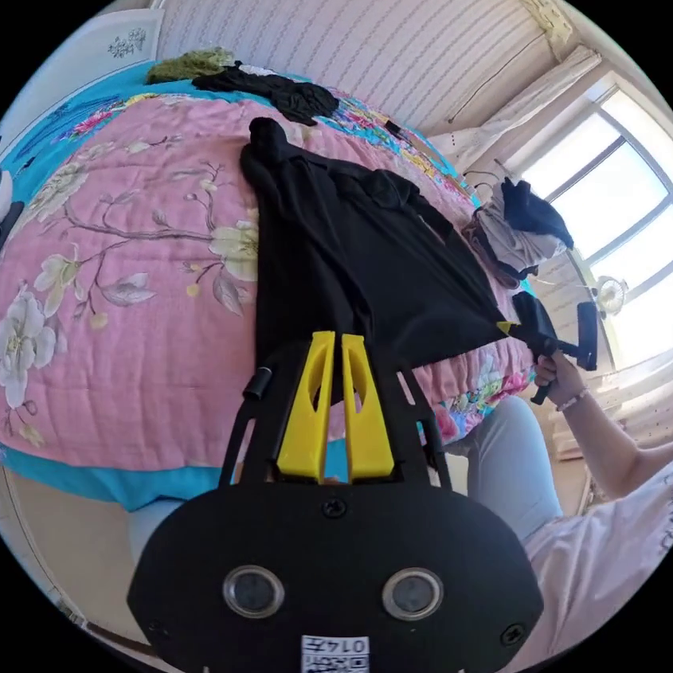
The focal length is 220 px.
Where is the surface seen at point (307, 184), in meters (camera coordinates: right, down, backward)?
(-0.047, -0.233, -0.297)

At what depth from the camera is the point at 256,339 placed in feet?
0.72

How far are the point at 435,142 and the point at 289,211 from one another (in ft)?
6.78

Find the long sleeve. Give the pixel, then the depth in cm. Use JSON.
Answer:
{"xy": [356, 252], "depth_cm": 33.2}

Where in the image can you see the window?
[651,245]

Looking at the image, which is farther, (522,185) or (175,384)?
(522,185)

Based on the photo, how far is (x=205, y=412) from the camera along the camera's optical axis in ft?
0.58

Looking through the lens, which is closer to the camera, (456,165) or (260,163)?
(260,163)

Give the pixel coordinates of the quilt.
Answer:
(116, 300)

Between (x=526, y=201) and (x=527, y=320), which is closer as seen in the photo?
(x=526, y=201)

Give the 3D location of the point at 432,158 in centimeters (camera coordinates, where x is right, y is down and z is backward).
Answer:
(59.9, -111.7, -106.5)

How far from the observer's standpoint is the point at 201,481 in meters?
0.17

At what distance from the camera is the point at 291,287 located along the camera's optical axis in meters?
0.24

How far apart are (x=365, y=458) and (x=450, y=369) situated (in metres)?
0.33

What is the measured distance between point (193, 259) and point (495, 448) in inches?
25.77

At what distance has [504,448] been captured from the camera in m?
0.38

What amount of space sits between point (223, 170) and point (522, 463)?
0.78m

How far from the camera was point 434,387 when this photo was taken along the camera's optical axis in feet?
1.04

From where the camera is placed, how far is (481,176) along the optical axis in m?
1.50

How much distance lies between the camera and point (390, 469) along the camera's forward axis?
2.37 inches
